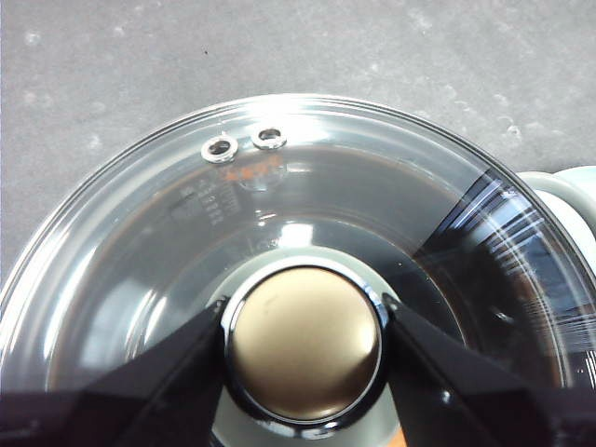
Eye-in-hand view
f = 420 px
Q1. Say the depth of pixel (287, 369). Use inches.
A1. About 4.1 in.

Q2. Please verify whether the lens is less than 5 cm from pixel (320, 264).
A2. No.

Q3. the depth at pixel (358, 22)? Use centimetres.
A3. About 40.8 cm.

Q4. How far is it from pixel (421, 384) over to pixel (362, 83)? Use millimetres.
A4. About 328 mm.

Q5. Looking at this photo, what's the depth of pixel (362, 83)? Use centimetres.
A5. About 38.2 cm.

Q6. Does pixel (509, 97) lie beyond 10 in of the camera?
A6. Yes.

